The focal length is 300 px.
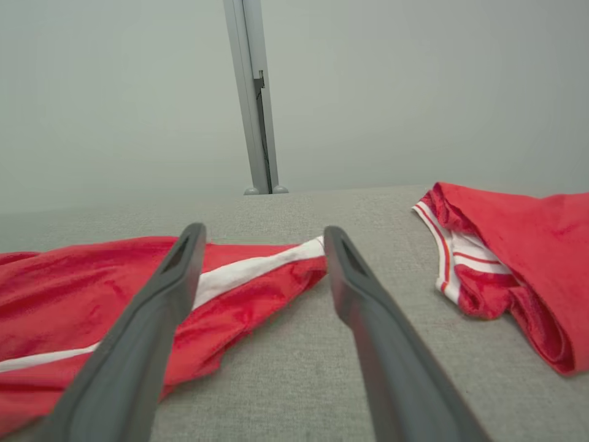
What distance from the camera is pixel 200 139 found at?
0.674 meters

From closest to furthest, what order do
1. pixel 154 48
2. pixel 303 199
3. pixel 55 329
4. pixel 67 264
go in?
pixel 55 329, pixel 67 264, pixel 303 199, pixel 154 48

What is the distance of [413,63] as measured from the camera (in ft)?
1.925

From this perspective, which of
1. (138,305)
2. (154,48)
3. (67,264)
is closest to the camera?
(138,305)

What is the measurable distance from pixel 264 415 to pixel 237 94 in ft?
1.975

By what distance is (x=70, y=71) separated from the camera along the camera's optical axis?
608mm

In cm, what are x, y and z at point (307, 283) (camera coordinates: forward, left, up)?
(24.7, -1.0, -5.1)

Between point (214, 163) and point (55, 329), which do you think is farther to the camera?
point (214, 163)

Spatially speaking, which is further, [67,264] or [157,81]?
[157,81]

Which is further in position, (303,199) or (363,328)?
(303,199)

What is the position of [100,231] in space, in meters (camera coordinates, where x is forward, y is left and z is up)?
(0.360, 0.247, -0.013)

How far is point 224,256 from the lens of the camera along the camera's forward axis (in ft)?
0.882

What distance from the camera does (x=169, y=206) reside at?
1.385 feet

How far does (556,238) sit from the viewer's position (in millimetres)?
254

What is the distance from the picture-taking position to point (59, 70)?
0.607 metres

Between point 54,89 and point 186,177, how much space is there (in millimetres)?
355

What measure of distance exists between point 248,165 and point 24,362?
57.0cm

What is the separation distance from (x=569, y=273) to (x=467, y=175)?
0.529 metres

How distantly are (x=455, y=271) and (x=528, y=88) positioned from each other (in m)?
0.570

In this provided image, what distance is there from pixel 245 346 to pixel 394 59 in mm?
591

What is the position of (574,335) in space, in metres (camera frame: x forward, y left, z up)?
(0.179, -0.160, -0.066)

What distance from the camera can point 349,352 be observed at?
0.199m

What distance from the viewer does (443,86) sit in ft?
1.986
